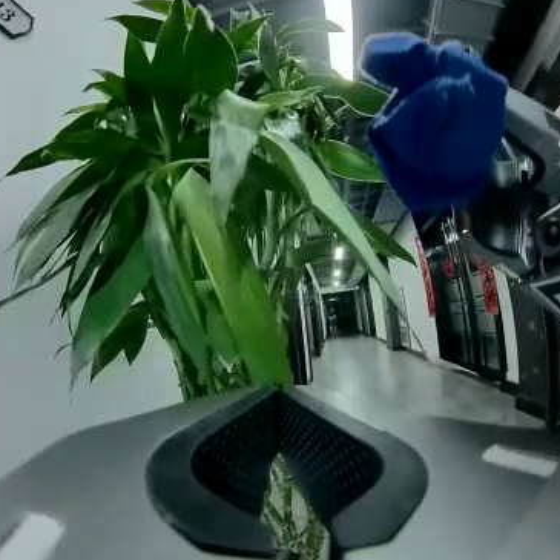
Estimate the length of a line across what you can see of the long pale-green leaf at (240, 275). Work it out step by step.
Actual size ≈ 3.2 cm
Endpoints: (213, 287), (257, 269)
Size in pixels = √((257 - 213)² + (287 - 269)²) = 48 px
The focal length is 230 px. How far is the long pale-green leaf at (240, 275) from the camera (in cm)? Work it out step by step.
Distance from the camera = focal length · actual size / size in pixels = 230 · 3.2 / 48 = 15.3 cm
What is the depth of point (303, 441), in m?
0.09
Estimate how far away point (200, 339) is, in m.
0.15
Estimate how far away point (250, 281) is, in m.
0.16
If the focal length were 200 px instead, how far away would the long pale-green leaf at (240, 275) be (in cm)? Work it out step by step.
Distance from the camera = focal length · actual size / size in pixels = 200 · 3.2 / 48 = 13.3 cm
